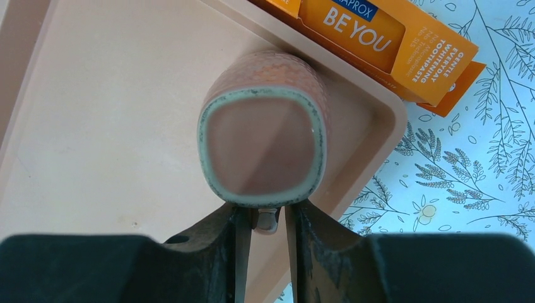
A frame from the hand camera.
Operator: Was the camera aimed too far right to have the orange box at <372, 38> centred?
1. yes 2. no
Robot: 2
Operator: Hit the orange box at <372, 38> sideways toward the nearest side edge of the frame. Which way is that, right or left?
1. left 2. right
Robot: 2
